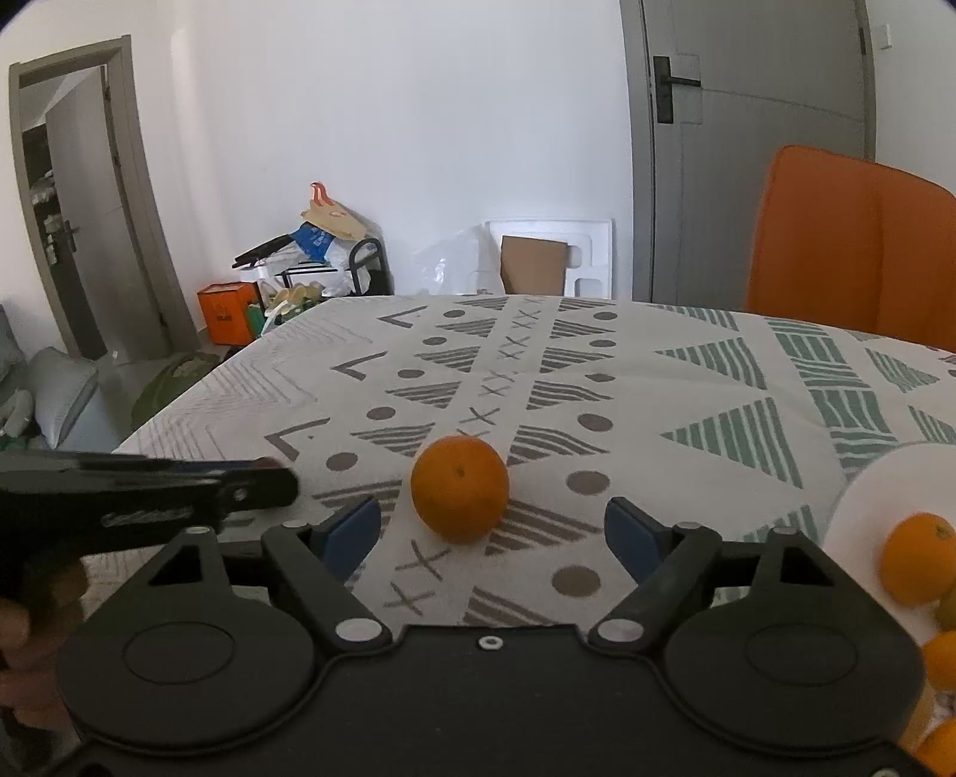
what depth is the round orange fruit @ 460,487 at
17.2cm
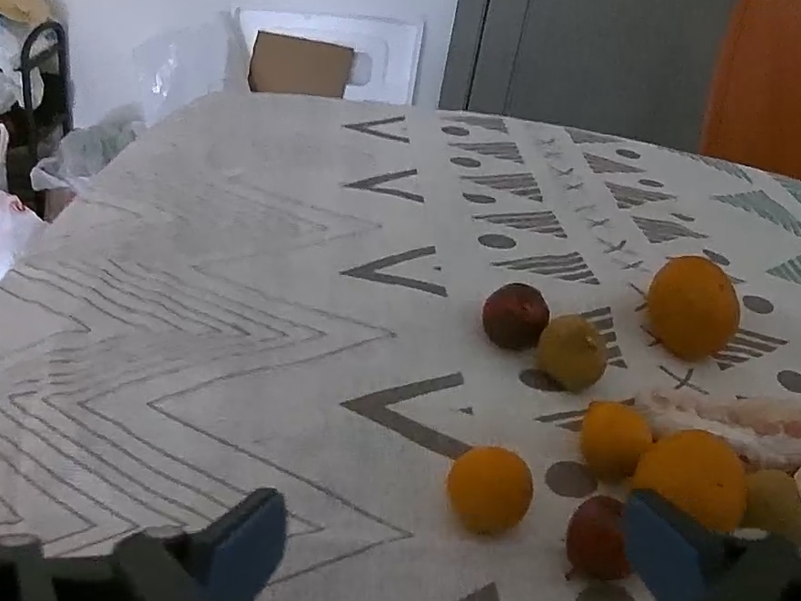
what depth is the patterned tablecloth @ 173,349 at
22.7cm
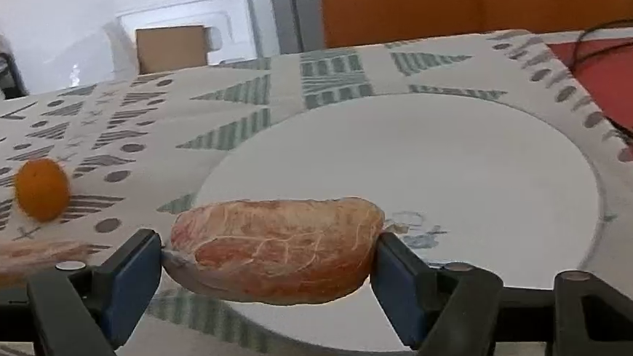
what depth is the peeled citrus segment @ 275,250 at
12.2cm
